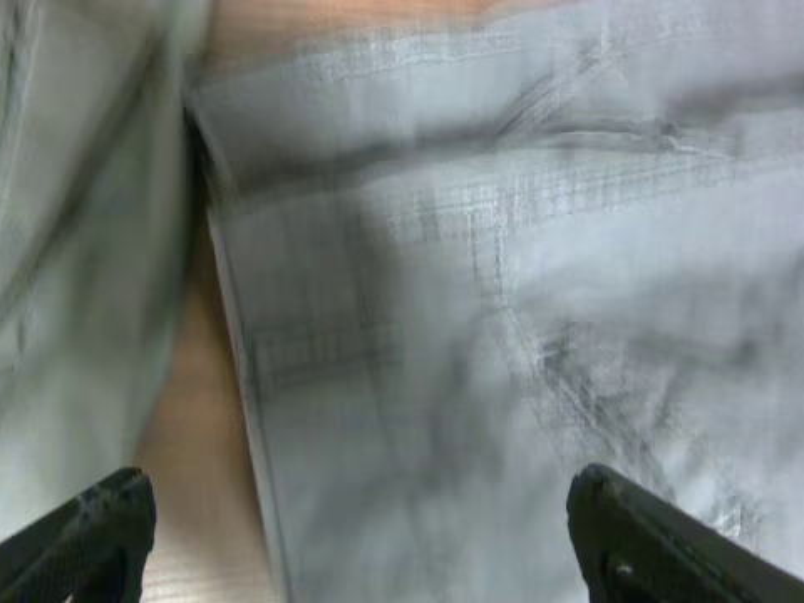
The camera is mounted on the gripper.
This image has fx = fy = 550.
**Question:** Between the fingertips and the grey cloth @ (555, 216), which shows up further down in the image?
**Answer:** the fingertips

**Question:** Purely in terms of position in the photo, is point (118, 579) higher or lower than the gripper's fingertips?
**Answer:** lower

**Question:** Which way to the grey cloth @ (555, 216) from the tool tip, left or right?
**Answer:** right

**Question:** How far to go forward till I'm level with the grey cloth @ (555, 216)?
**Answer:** 5.8 in

